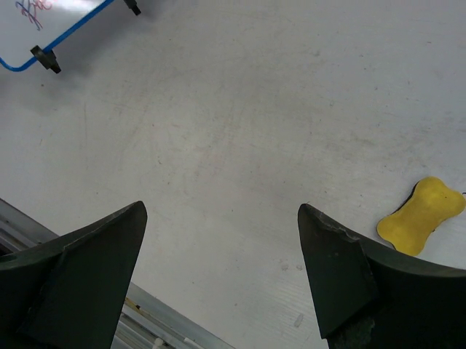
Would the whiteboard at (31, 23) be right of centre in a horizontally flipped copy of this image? yes
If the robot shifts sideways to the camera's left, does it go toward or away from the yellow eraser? away from
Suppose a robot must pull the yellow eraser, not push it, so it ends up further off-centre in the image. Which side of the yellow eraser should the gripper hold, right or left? right
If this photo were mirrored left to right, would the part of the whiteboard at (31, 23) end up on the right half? yes
